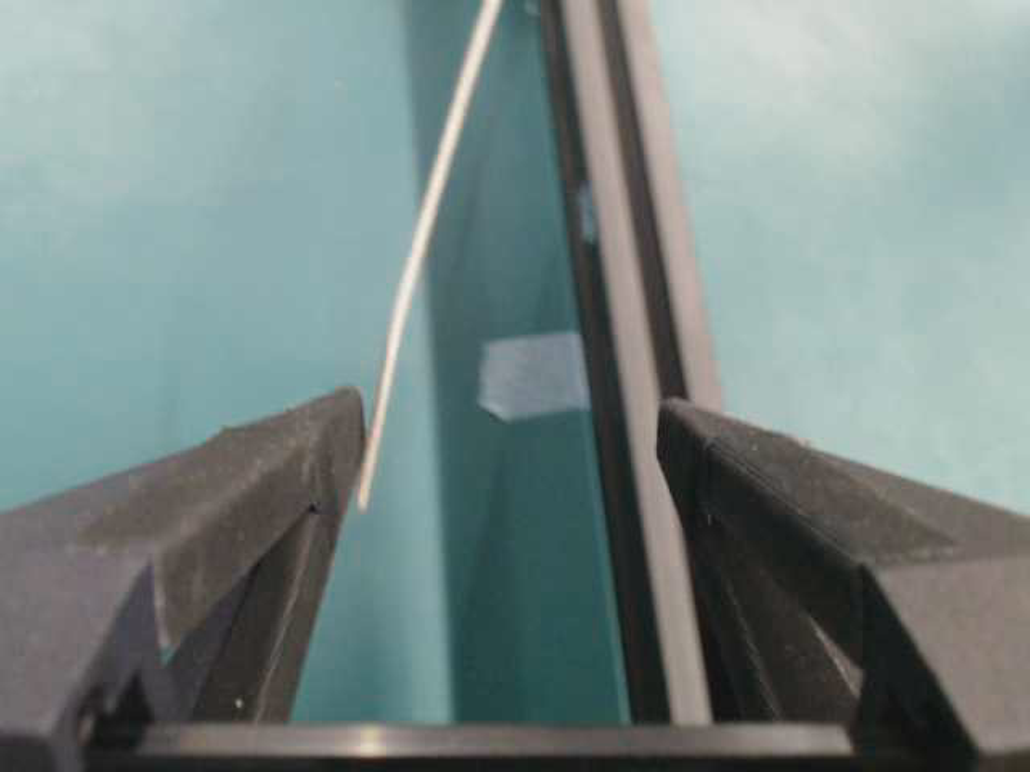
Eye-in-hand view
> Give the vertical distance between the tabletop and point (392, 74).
It's 0 millimeters up.
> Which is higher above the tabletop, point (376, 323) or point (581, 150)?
Point (581, 150) is higher.
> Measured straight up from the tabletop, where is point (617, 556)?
Its height is 27 millimeters.
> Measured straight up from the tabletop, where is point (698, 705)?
It's 38 millimeters up.
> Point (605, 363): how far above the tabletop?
Its height is 31 millimeters.
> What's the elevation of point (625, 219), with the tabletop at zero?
It's 33 millimeters up.
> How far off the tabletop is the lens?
The camera is at 193 millimeters.
